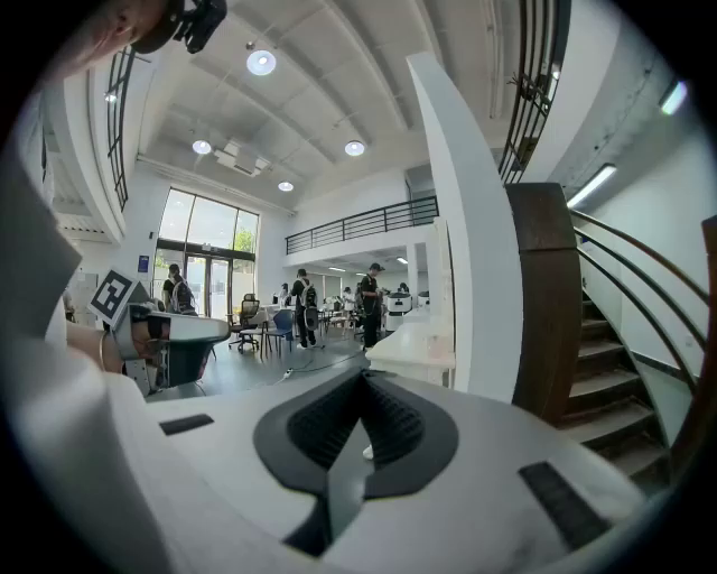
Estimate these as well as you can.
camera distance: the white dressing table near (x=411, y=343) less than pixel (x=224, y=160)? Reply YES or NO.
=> YES
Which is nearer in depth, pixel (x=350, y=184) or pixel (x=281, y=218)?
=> pixel (x=350, y=184)
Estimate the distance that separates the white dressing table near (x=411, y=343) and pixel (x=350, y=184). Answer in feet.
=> 19
